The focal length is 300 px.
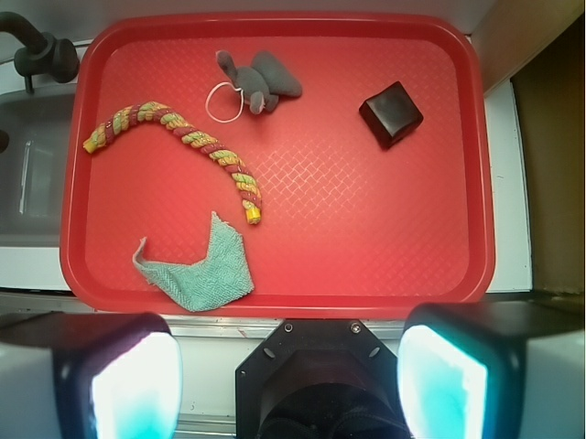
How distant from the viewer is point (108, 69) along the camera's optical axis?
0.318 meters

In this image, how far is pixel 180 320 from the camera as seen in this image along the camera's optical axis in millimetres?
291

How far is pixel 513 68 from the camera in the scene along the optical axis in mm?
257

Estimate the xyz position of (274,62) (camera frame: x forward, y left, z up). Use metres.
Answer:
(0.293, 0.004, 0.159)

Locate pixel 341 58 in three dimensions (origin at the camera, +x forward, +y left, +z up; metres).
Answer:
(0.313, -0.067, 0.176)

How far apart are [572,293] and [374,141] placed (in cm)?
22.8

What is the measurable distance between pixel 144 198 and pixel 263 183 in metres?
0.121

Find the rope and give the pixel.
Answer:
(189, 141)

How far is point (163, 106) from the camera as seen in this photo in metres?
0.297

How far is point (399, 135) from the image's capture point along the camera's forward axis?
11.23 inches

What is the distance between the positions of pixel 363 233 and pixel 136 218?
0.225 meters

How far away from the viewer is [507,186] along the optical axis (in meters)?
0.298

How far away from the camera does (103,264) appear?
0.972 ft

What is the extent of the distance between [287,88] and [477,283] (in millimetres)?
262

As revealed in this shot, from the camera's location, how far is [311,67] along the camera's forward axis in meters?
0.313
